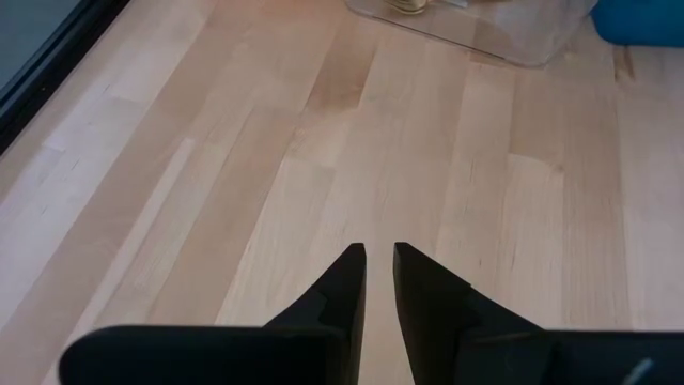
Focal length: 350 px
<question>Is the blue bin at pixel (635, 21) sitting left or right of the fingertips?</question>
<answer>Right.</answer>
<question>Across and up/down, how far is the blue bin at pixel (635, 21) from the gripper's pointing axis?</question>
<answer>Right 27.1 centimetres / up 10.0 centimetres.</answer>
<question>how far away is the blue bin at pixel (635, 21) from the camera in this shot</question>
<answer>Approximately 33.3 centimetres.</answer>
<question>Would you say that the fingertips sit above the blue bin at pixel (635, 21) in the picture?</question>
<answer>No.</answer>
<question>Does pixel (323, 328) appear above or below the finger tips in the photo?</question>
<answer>Below.</answer>
